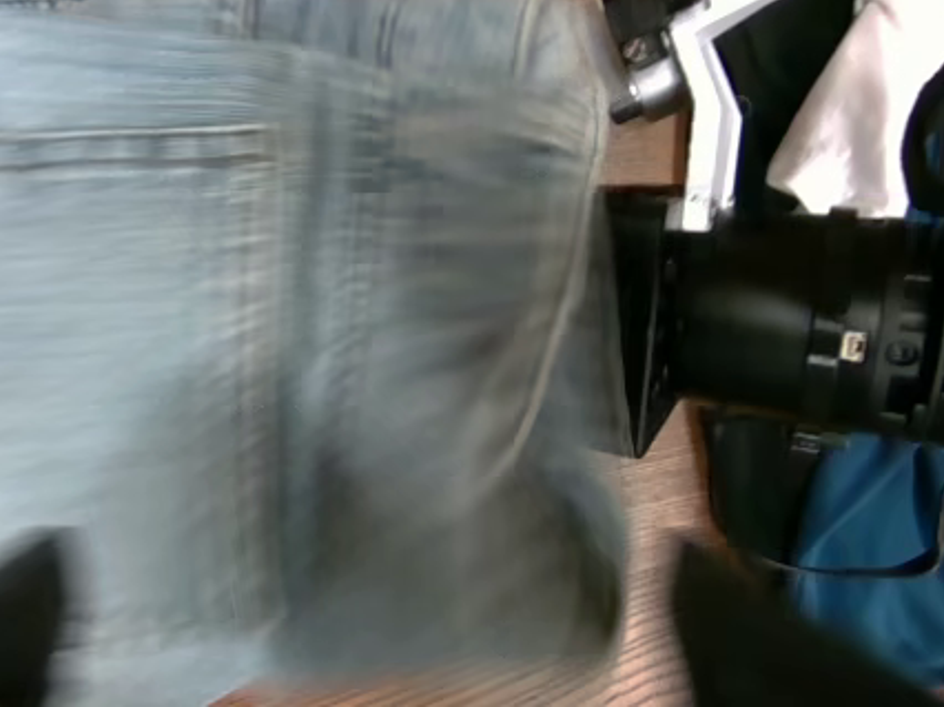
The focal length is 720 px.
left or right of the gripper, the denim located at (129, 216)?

left

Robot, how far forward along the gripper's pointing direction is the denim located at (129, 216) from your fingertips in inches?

5.8

